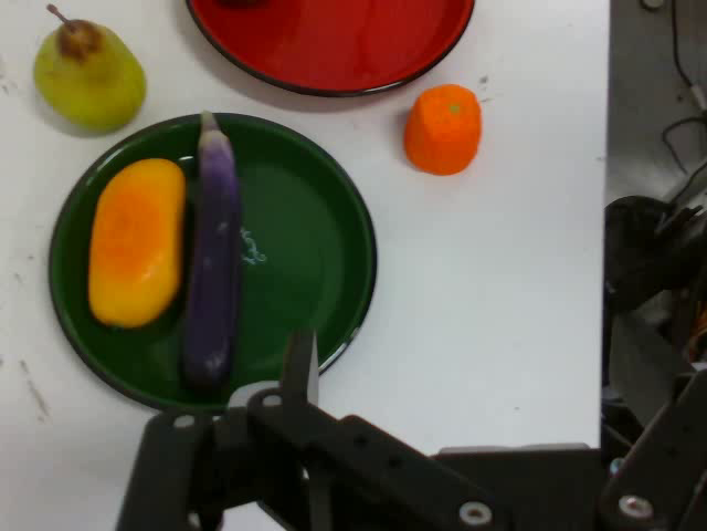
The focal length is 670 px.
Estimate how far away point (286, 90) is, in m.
0.508
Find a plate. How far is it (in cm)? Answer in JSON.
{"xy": [304, 254], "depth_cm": 49.2}
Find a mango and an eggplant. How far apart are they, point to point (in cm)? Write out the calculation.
Mango: at (136, 245), depth ≈ 43.9 cm
Eggplant: at (215, 254), depth ≈ 44.6 cm
Gap in the image plane ≈ 5.0 cm
Depth gap = 44.6 - 43.9 = 0.7 cm
Total distance = √(gap in the image plane² + depth gap²) = √(5.0² + 0.7²) = 5.0 cm
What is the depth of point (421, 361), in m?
0.479
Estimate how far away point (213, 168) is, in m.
0.465
